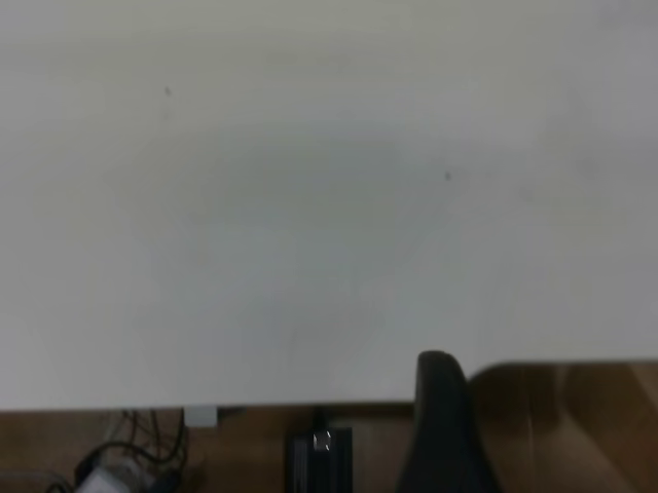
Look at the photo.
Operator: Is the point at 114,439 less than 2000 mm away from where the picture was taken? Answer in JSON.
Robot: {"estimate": true}
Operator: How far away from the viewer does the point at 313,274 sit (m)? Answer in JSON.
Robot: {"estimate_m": 0.43}
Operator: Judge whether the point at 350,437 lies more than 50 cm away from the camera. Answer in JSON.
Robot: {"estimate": true}
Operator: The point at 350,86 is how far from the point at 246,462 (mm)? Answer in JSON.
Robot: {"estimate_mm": 980}
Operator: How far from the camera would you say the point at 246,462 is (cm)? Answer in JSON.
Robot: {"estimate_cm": 126}
